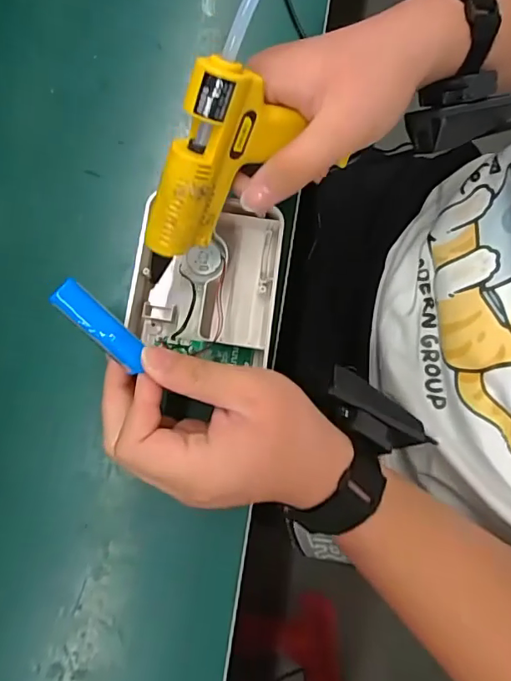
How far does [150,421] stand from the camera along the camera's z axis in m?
0.273

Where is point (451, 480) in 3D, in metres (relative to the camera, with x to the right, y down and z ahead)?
(0.156, 0.102, 0.451)

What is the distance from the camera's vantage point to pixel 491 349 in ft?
1.236

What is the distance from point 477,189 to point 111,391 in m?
0.322

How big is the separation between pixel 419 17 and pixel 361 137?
0.274 feet

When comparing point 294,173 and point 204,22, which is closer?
point 294,173

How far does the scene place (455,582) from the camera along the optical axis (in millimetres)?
339

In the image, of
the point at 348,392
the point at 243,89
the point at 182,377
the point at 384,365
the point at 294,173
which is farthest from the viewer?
the point at 384,365

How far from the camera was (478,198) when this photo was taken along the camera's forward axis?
15.35 inches

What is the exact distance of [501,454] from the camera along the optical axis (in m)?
0.391

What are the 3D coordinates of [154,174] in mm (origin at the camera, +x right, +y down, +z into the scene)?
(-84, -140, 366)

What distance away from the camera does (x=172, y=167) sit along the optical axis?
0.243 meters

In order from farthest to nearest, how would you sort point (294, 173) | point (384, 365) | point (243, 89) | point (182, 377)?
point (384, 365) → point (182, 377) → point (294, 173) → point (243, 89)

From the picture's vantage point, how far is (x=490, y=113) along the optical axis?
296mm

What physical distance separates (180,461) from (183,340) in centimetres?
10.1

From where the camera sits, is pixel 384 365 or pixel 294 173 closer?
pixel 294 173

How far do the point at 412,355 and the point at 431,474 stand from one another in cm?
10.0

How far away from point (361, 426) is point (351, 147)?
18.0 cm

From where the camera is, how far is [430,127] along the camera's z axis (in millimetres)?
287

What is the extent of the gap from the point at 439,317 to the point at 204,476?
0.242 metres

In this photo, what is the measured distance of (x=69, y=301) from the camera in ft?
0.854

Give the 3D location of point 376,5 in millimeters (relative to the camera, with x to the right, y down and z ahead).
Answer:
(366, -1019, 1287)
